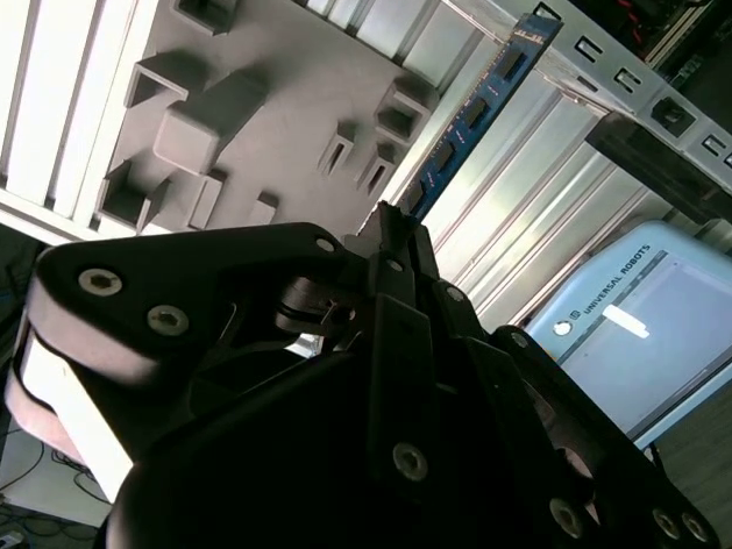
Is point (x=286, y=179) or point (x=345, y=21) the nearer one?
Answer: point (x=345, y=21)
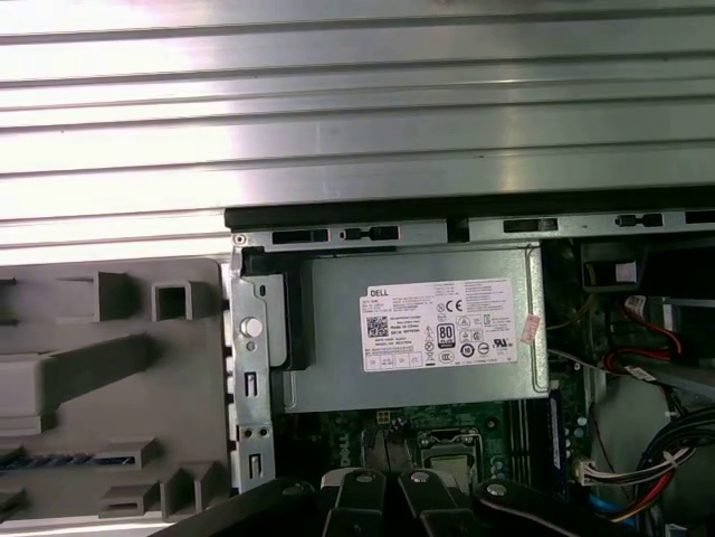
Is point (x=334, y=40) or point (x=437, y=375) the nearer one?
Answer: point (x=437, y=375)
